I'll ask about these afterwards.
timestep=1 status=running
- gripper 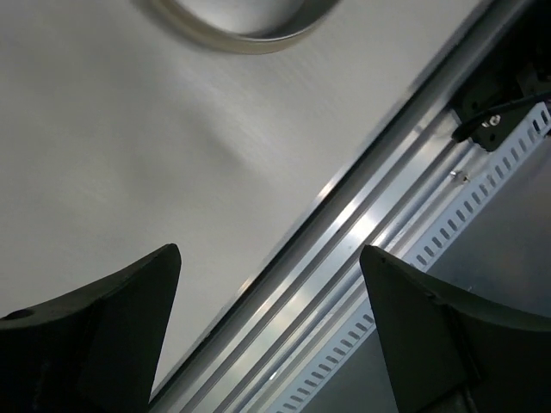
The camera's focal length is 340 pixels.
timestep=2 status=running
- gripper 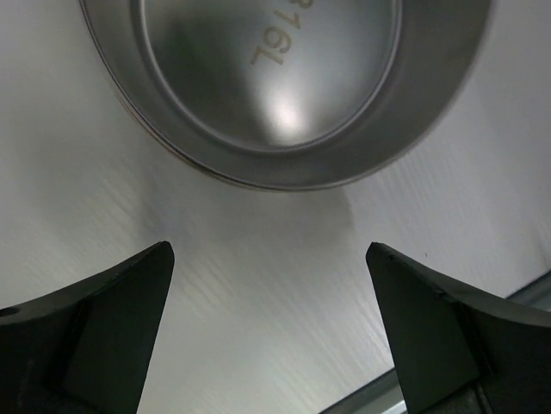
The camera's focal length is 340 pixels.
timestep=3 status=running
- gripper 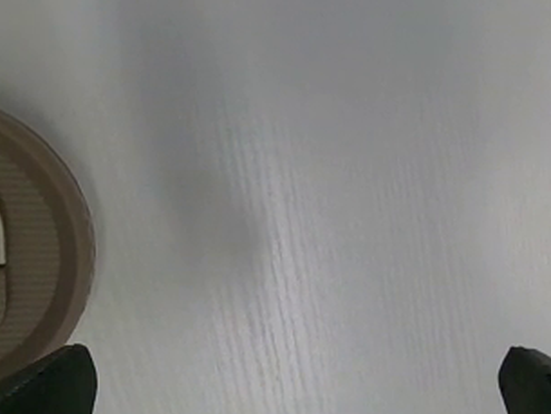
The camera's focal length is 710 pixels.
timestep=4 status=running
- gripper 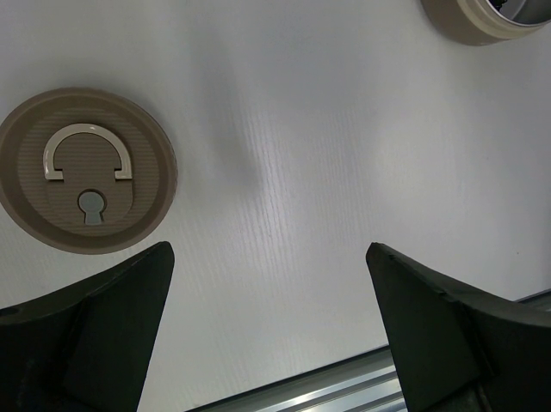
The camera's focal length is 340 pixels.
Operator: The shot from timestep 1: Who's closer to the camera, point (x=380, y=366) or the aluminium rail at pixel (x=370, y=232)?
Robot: The aluminium rail at pixel (x=370, y=232).
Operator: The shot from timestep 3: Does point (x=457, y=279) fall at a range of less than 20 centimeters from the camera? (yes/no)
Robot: No.
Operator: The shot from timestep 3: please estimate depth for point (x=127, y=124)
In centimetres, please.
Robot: Around 27.7 centimeters.
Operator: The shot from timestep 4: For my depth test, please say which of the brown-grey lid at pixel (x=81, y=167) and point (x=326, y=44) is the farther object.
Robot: Point (x=326, y=44).
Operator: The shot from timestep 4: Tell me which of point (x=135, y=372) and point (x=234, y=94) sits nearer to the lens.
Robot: Point (x=135, y=372).
